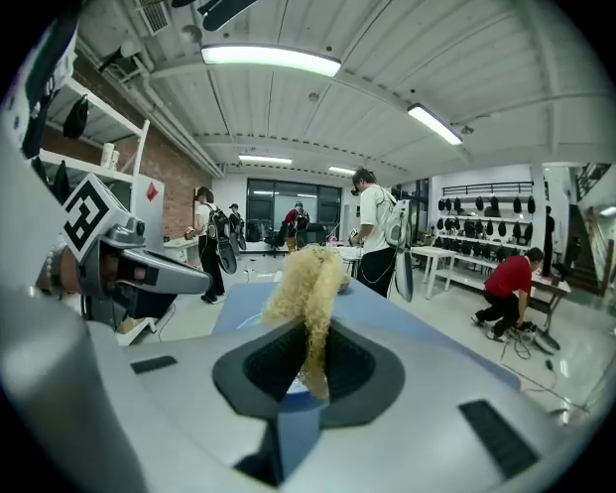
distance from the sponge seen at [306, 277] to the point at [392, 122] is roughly 9.8 ft
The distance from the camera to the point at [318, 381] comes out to 0.3 ft.
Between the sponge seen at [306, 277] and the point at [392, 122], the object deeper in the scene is the point at [392, 122].
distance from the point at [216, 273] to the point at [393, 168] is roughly 15.5 ft
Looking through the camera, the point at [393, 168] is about 11.6 ft away.
